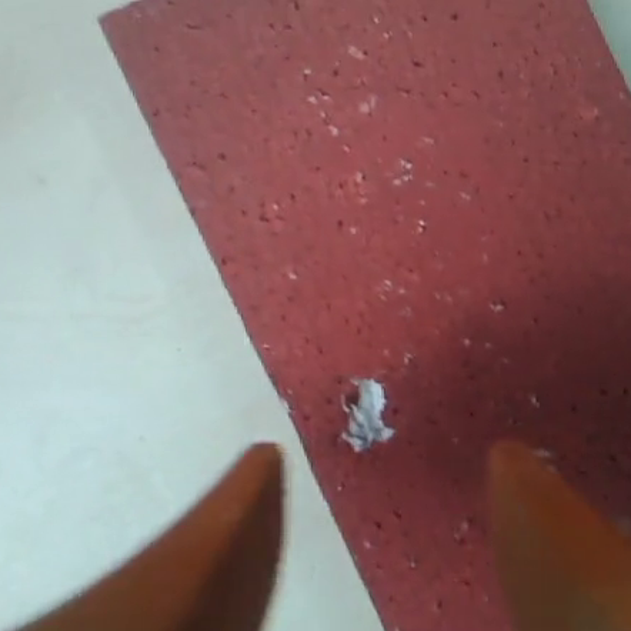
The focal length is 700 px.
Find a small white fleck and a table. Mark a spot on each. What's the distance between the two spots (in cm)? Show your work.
Small white fleck: at (366, 414), depth ~ 16.9 cm
Table: at (54, 357), depth ~ 21.6 cm
Gap in the image plane ~ 9.6 cm
Depth gap = 21.6 - 16.9 = 4.7 cm
Distance = sqrt(gap in the image plane**2 + depth gap**2) = sqrt(9.6**2 + 4.7**2) = 10.7 cm
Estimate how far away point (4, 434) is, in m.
0.213
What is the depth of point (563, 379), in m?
0.174
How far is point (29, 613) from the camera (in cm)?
21.1
